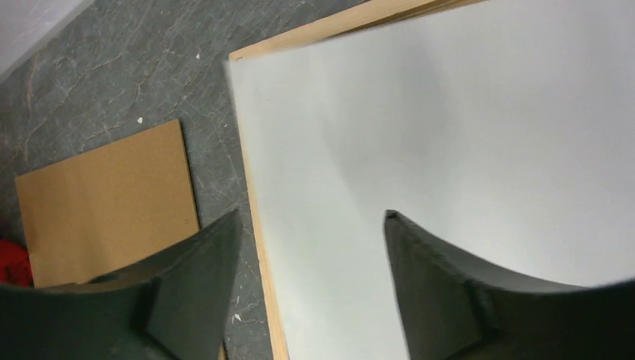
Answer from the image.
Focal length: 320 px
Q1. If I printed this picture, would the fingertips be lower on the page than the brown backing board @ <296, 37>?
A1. yes

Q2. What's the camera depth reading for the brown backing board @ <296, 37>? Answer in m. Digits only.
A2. 0.252

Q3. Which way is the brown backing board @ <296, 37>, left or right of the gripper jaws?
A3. left

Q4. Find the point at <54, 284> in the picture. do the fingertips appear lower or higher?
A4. higher

